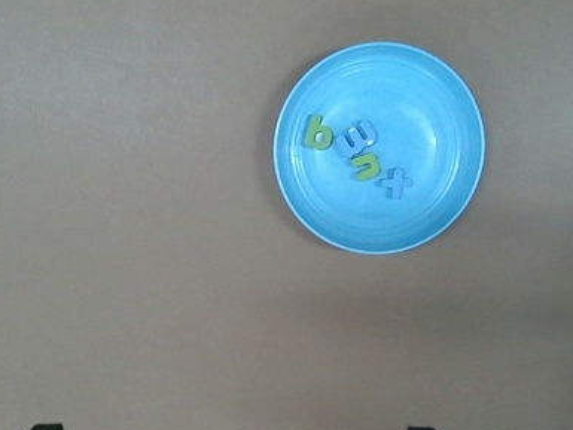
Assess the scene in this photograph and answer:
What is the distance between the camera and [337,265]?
591 millimetres

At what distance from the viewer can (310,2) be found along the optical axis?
56.1cm

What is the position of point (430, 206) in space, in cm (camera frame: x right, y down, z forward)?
(14.2, -0.8, 57.3)

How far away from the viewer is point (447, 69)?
53.9cm

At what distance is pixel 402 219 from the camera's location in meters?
0.57

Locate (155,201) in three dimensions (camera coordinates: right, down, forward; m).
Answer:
(-0.133, -0.013, 0.582)

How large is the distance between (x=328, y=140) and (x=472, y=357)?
0.27m

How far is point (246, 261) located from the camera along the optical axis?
59.0cm

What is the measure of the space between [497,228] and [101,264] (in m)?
0.41

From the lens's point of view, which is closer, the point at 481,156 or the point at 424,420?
the point at 481,156

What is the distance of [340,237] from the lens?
56.9 centimetres

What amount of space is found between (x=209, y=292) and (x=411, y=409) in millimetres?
250

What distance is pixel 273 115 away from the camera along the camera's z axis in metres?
0.57

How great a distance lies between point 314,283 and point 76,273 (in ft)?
0.81

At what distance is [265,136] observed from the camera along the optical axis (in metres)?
0.58

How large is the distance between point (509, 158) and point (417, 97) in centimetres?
11.2

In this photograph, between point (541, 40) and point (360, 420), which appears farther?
point (360, 420)

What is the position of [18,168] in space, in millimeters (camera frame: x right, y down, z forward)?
(-271, -46, 577)

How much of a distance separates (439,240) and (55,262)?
1.296 feet

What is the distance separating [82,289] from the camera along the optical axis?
592 millimetres

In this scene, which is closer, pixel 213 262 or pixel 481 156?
pixel 481 156
